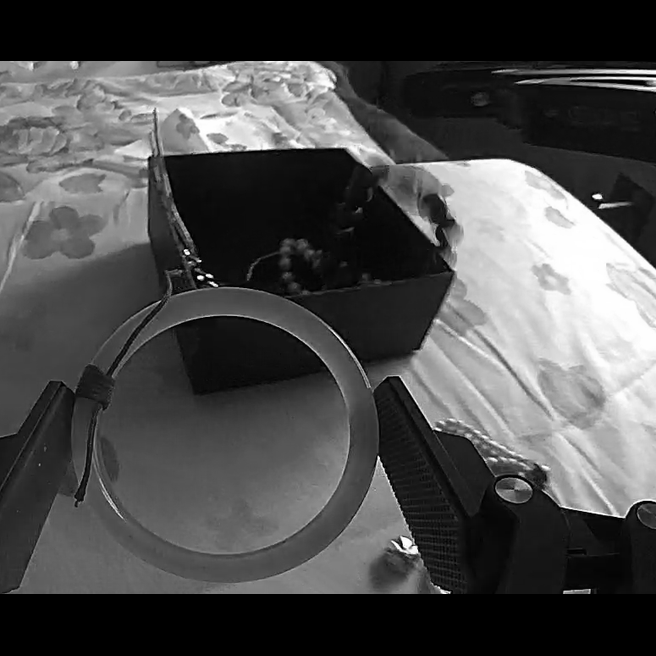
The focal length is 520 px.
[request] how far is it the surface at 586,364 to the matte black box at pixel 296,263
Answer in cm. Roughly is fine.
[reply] As the crow flies, the surface at 586,364 to the matte black box at pixel 296,263 is 20 cm.
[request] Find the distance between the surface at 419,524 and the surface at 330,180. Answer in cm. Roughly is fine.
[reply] A straight line from the surface at 419,524 to the surface at 330,180 would be 26 cm long.
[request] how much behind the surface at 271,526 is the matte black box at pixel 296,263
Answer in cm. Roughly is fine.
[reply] The extra depth of the matte black box at pixel 296,263 over the surface at 271,526 is 9 cm.
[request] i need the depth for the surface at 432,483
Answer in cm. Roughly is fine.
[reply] The depth of the surface at 432,483 is 9 cm.
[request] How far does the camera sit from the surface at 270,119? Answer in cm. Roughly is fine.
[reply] The picture puts the surface at 270,119 at a depth of 111 cm.
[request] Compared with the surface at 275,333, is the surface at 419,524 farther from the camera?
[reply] Nope
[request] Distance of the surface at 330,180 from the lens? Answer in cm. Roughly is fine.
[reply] The z-distance from the camera to the surface at 330,180 is 32 cm.
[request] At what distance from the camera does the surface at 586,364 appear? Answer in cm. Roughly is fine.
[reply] The camera is separated from the surface at 586,364 by 31 cm.
